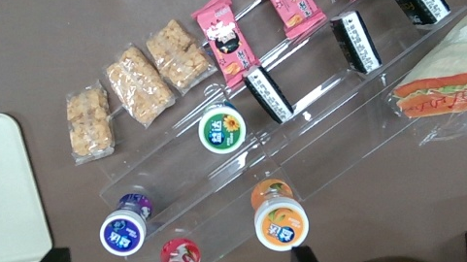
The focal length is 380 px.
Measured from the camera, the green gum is 43 cm away.
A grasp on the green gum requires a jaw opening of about 6 cm.
